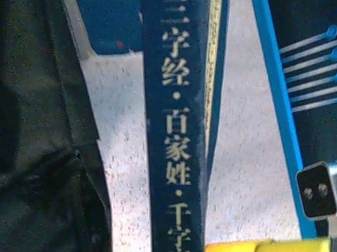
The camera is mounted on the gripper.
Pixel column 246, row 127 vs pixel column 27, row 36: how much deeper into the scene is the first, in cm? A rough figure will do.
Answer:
28 centimeters
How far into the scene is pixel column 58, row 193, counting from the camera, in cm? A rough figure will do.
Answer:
23 centimeters
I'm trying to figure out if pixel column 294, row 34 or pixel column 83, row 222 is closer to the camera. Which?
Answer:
Pixel column 83, row 222
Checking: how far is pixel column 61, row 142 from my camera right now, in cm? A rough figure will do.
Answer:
23 centimeters
